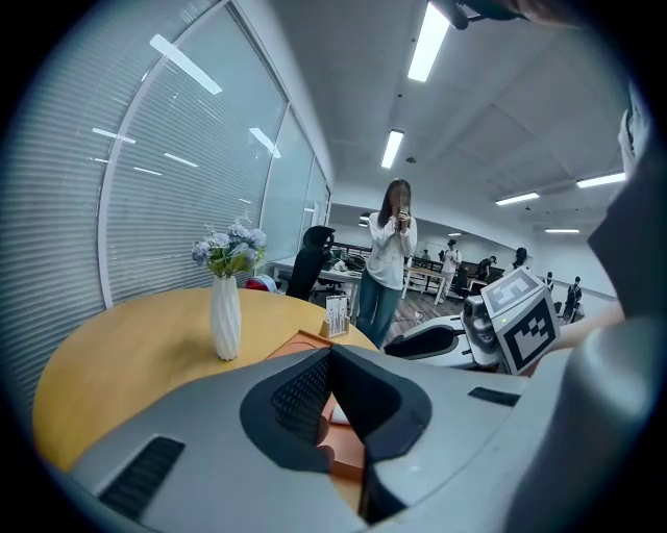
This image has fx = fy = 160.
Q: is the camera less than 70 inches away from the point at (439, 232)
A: no
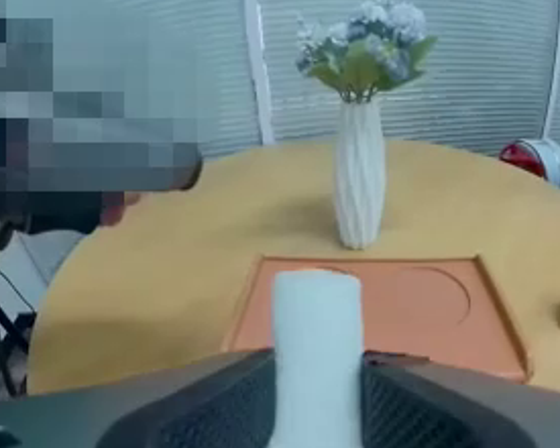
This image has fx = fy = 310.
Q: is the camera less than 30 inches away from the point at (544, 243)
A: yes
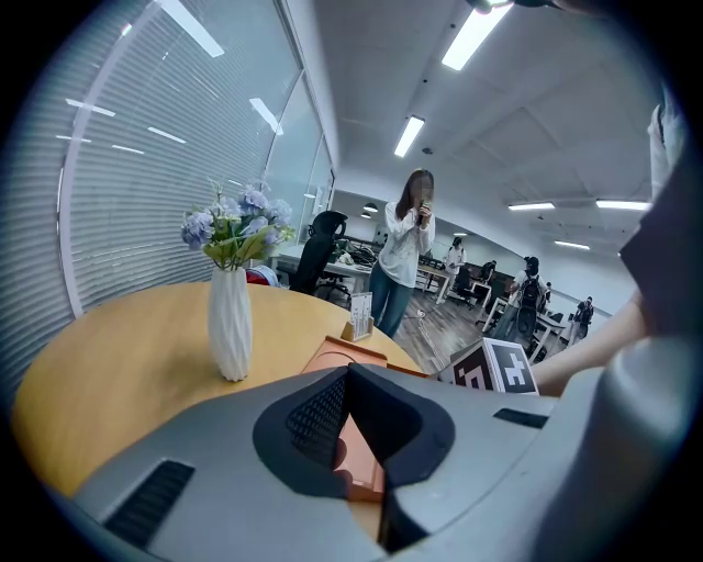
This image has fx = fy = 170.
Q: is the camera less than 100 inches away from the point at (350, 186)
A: no
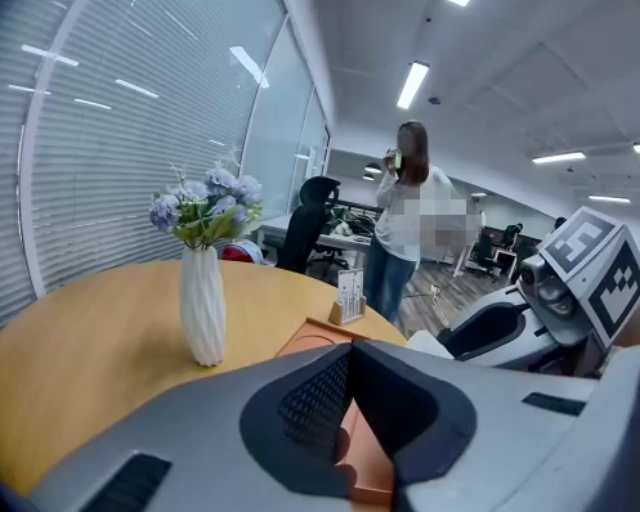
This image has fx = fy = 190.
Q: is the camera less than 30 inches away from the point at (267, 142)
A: no
